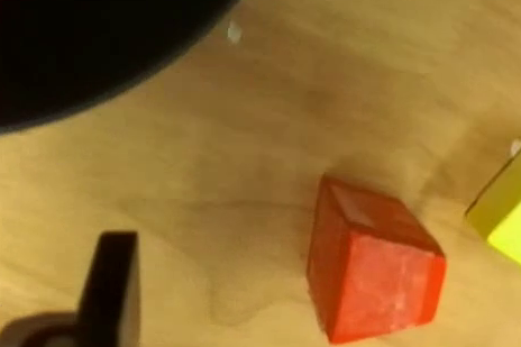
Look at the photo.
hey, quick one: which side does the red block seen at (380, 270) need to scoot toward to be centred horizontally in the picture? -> left
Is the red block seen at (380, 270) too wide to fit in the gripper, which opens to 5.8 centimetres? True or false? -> False.
